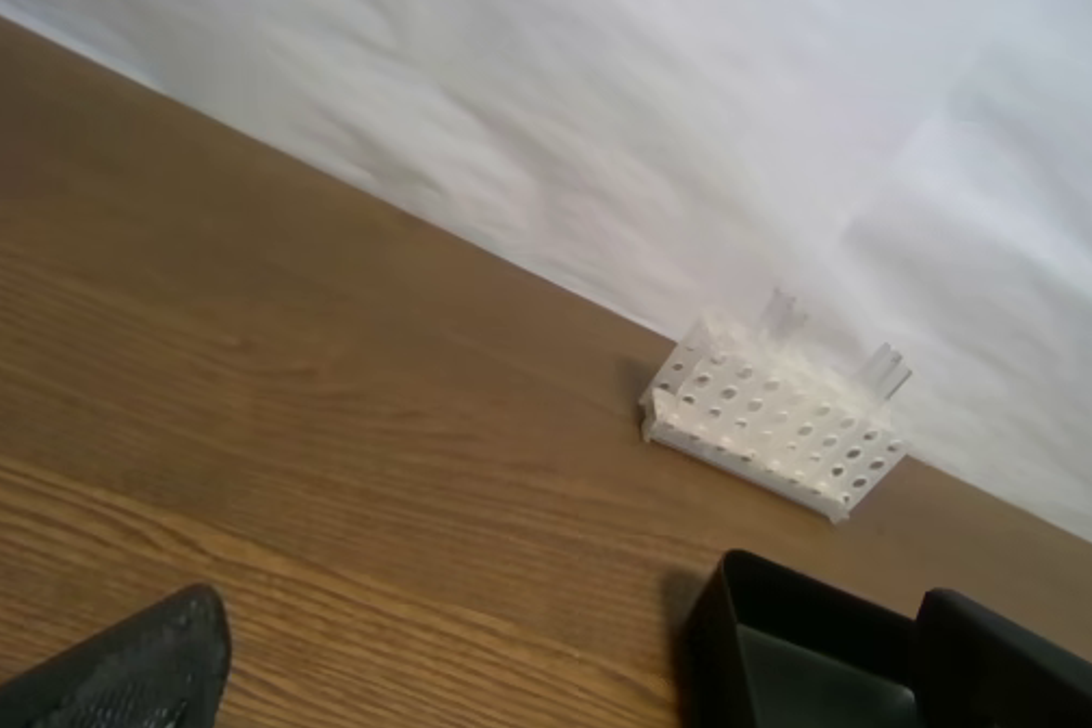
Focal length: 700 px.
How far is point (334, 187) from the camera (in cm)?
59.1
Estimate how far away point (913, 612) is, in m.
0.50
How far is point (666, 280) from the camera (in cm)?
65.5
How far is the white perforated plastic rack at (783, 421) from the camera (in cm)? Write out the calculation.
Real size ~ 18.6 cm
Edges: (675, 349), (903, 449)
Apparent size = sqrt((903 - 675)**2 + (449 - 349)**2) = 249 px
Depth = focal length * real size / apparent size = 700 * 18.6 / 249 = 52.3 cm
